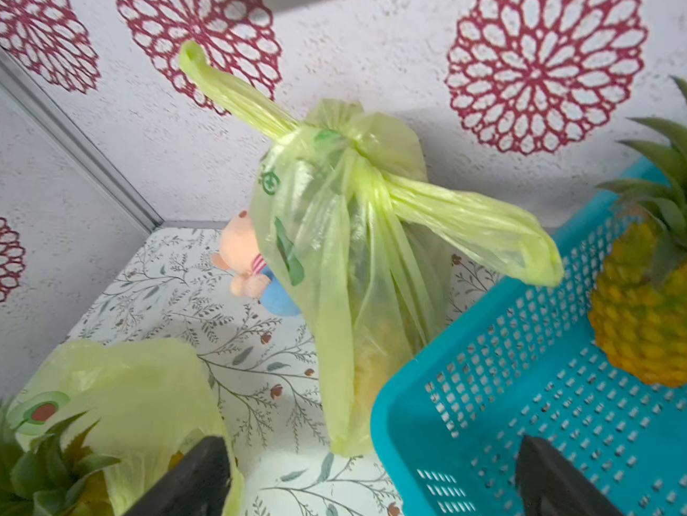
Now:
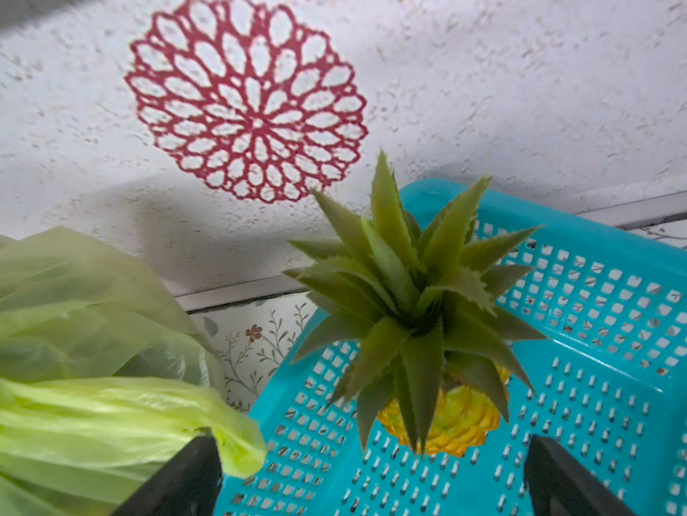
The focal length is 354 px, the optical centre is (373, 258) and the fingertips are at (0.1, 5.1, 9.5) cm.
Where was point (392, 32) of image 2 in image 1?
out of view
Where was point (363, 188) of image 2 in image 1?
[595, 154]
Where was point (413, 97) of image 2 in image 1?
out of view
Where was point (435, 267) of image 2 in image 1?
out of view
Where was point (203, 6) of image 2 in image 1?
out of view
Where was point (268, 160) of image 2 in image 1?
[524, 110]
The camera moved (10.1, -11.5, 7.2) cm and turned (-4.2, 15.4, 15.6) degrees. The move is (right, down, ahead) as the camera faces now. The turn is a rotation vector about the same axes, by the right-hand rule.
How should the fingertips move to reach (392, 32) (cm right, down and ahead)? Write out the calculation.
Match in image 1: out of view, so can't triangulate
Estimated depth: about 22.7 cm
Right of the camera: about 1.2 cm
Down from the camera: about -13.4 cm
From the fingertips = (right, down, depth) - fingertips = (1.2, -13.4, 22.7) - (0.1, 5.1, 9.5) = (1.1, -18.5, 13.2) cm
If I closed now, would that point be between the fingertips? no
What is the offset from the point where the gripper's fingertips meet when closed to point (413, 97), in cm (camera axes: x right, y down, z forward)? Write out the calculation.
Match in image 1: out of view, so can't triangulate
Estimated depth: about 26.4 cm
Right of the camera: about 3.0 cm
Down from the camera: about -11.2 cm
From the fingertips = (right, down, depth) - fingertips = (3.0, -11.2, 26.4) - (0.1, 5.1, 9.5) = (2.9, -16.3, 16.9) cm
If I closed now, would that point be between the fingertips? no
